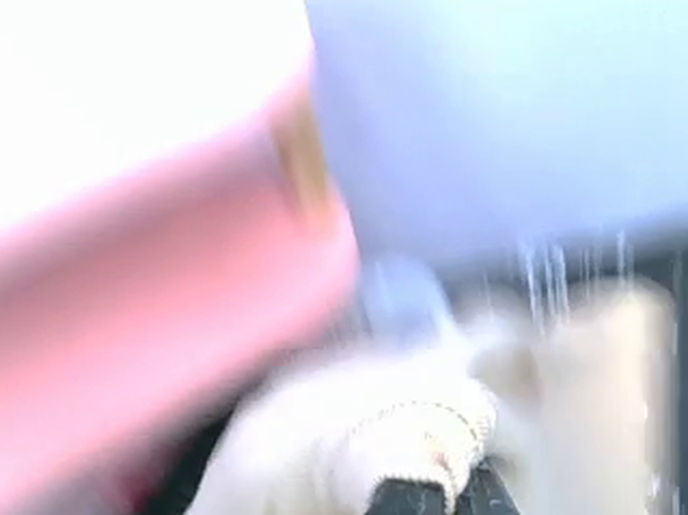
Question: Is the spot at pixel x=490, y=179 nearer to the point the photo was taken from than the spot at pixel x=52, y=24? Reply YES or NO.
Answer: NO.

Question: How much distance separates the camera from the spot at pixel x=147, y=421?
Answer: 21.4 in.

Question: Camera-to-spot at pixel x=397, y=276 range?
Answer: 30.9 in.

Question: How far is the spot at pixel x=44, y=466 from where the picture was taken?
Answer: 21.0 in.

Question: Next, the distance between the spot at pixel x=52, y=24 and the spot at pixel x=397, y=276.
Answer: 13.9 in.

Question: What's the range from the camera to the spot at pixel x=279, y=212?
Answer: 25.9 in.

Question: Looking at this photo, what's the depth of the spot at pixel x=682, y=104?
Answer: 27.5 in.

